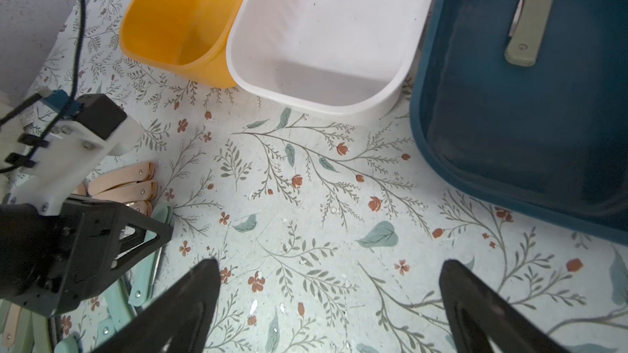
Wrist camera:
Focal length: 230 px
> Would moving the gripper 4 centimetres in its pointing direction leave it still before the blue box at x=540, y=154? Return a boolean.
True
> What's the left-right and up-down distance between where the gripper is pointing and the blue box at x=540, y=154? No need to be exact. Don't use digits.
Right by sixteen centimetres, up by zero centimetres
